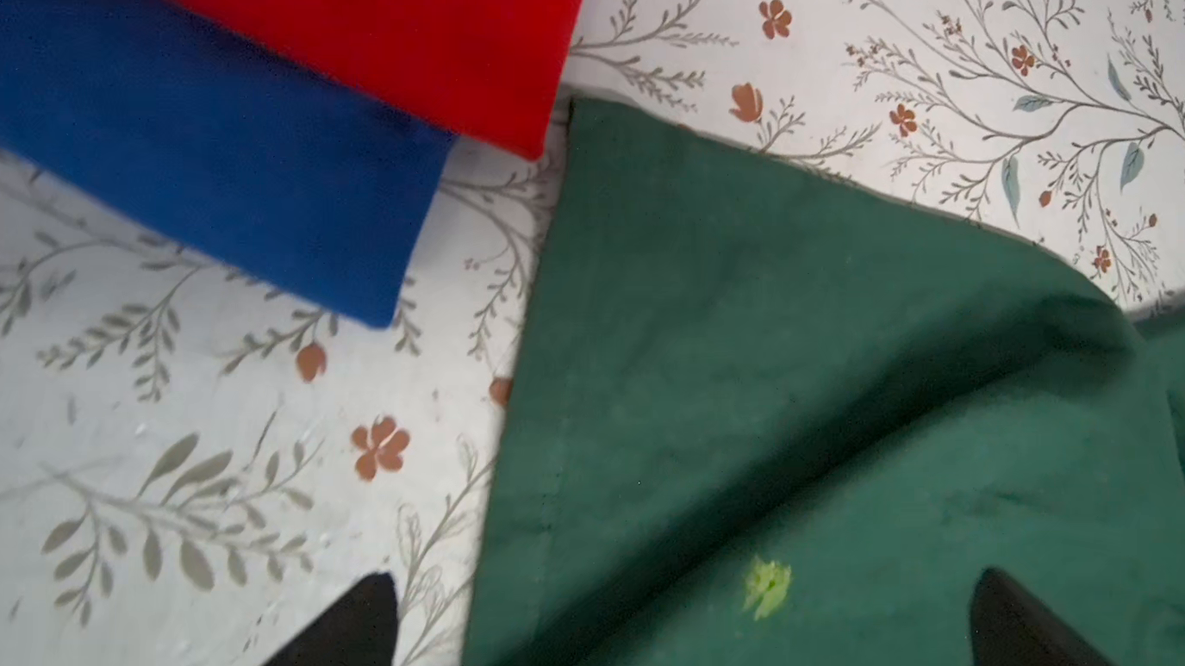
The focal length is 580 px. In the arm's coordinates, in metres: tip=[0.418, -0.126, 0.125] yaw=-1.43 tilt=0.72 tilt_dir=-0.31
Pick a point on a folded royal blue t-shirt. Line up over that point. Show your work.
Folded royal blue t-shirt: at (165, 115)
Going straight down, the gripper lands at: (559, 496)
Error right in the image: about -0.098 m
Error up in the image: about 0.091 m
Image right, in the arm's axes = (cos(yaw), sin(yaw)) = (cos(-1.43), sin(-1.43)) = (0.140, -0.990)
Image up, in the arm's axes = (-sin(yaw), cos(yaw)) = (0.990, 0.140)
Move = error right * image right + error up * image up = -0.098 * (0.140, -0.990) + 0.091 * (0.990, 0.140) = (0.076, 0.110) m
New position = tip + move = (0.418, -0.126) + (0.076, 0.110) = (0.494, -0.016) m
Distance to move = sqrt(0.076^2 + 0.110^2) = 0.134 m
Lined up already (within 0.02 m)? 0.134 >= 0.02, so no
